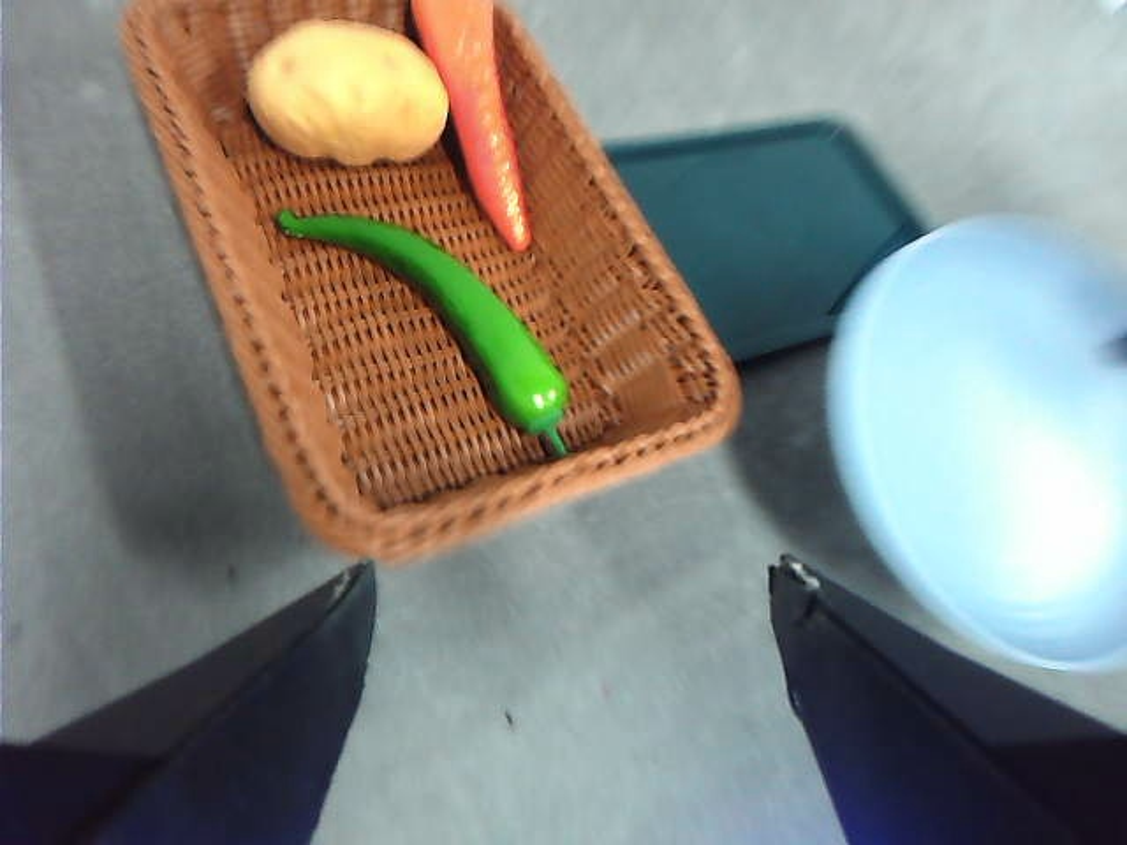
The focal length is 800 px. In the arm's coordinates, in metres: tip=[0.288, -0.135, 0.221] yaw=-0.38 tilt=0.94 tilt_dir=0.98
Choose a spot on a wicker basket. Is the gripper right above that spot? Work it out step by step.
Wicker basket: at (513, 502)
Going straight down, the gripper lands at: (430, 774)
Offset right in the image ≈ 0.015 m
Offset up in the image ≈ 0.084 m
Image right, in the arm's axes = (cos(yaw), sin(yaw)) = (cos(-0.38), sin(-0.38)) = (0.929, -0.371)
Image up, in the arm's axes = (-sin(yaw), cos(yaw)) = (0.371, 0.929)
Move = offset right · image right + offset up · image up = 0.015 · (0.929, -0.371) + 0.084 · (0.371, 0.929) = (0.045, 0.072) m
New position = tip + move = (0.288, -0.135) + (0.045, 0.072) = (0.333, -0.063) m
Length of the move = √(0.045² + 0.072²) = 0.085 m
Lined up (within 0.02 m)? 0.085 ≥ 0.02, so no
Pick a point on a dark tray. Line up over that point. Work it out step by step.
Dark tray: at (758, 219)
Going straight down, the gripper lands at: (430, 774)
Offset right in the image ≈ 0.169 m
Offset up in the image ≈ 0.317 m
Image right, in the arm's axes = (cos(yaw), sin(yaw)) = (cos(-0.38), sin(-0.38)) = (0.929, -0.371)
Image up, in the arm's axes = (-sin(yaw), cos(yaw)) = (0.371, 0.929)
Move = offset right · image right + offset up · image up = 0.169 · (0.929, -0.371) + 0.317 · (0.371, 0.929) = (0.275, 0.232) m
New position = tip + move = (0.288, -0.135) + (0.275, 0.232) = (0.563, 0.097) m
Length of the move = √(0.275² + 0.232²) = 0.360 m
Lined up already (within 0.02 m)? 0.360 ≥ 0.02, so no
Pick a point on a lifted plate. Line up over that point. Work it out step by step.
Lifted plate: at (995, 442)
Going straight down, the gripper lands at: (430, 774)
Offset right in the image ≈ 0.265 m
Offset up in the image ≈ 0.158 m
Image right, in the arm's axes = (cos(yaw), sin(yaw)) = (cos(-0.38), sin(-0.38)) = (0.929, -0.371)
Image up, in the arm's axes = (-sin(yaw), cos(yaw)) = (0.371, 0.929)
Move = offset right · image right + offset up · image up = 0.265 · (0.929, -0.371) + 0.158 · (0.371, 0.929) = (0.305, 0.048) m
New position = tip + move = (0.288, -0.135) + (0.305, 0.048) = (0.593, -0.087) m
Length of the move = √(0.305² + 0.048²) = 0.309 m
Lined up already (within 0.02 m)? 0.309 ≥ 0.02, so no
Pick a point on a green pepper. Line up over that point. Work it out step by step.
Green pepper: at (449, 308)
Going straight down, the gripper lands at: (430, 774)
Offset right in the image ≈ -0.014 m, ignoring height (the point only appears right of the landing spot because of the viewpoint)
Offset up in the image ≈ 0.185 m
Image right, in the arm's axes = (cos(yaw), sin(yaw)) = (cos(-0.38), sin(-0.38)) = (0.929, -0.371)
Image up, in the arm's axes = (-sin(yaw), cos(yaw)) = (0.371, 0.929)
Move = offset right · image right + offset up · image up = -0.014 · (0.929, -0.371) + 0.185 · (0.371, 0.929) = (0.056, 0.177) m
New position = tip + move = (0.288, -0.135) + (0.056, 0.177) = (0.344, 0.042) m
Length of the move = √(0.056² + 0.177²) = 0.186 m
Lined up already (within 0.02 m)? 0.186 ≥ 0.02, so no
